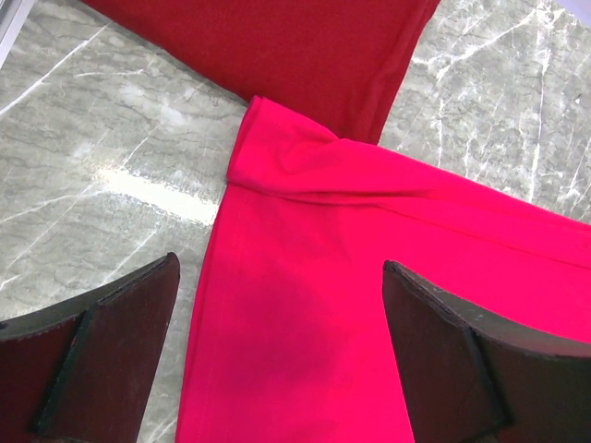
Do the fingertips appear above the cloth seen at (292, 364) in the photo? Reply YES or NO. YES
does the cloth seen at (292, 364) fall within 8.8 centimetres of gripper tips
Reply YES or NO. NO
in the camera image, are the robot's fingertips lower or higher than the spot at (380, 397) higher
